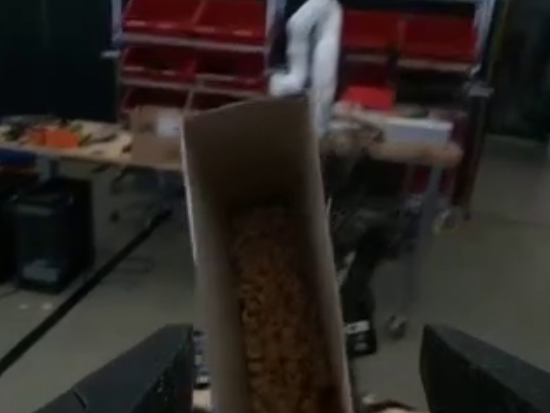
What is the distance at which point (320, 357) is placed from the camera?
23.9 cm

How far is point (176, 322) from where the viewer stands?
3033 mm

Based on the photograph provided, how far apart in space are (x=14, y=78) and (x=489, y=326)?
13.190 ft

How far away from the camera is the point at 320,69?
2.734m

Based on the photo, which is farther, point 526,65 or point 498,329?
point 526,65

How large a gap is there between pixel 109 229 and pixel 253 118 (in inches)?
161.13

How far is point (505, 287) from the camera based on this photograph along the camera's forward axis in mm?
3765

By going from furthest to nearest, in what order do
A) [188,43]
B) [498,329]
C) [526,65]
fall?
1. [526,65]
2. [188,43]
3. [498,329]

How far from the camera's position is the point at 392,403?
3.525 ft

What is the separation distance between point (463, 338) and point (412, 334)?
313.8cm

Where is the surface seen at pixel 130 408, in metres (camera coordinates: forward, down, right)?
(0.068, 0.025, -0.018)

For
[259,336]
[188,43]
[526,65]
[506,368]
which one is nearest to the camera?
[506,368]

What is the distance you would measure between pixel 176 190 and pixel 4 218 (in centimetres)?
162.1

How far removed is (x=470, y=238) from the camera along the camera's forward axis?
4.629 metres

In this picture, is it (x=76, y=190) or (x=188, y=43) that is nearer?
(x=76, y=190)

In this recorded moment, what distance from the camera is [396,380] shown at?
103.28 inches

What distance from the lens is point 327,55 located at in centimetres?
270.9

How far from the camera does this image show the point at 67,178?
355.2 cm

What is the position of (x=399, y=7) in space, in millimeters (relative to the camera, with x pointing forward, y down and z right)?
(4900, -1646, 1037)

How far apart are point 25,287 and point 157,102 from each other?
134.1 centimetres

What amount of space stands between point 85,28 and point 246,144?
4860 mm

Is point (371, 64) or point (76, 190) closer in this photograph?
point (76, 190)

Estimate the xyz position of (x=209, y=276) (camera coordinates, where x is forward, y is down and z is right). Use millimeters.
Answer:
(246, 31, -28)
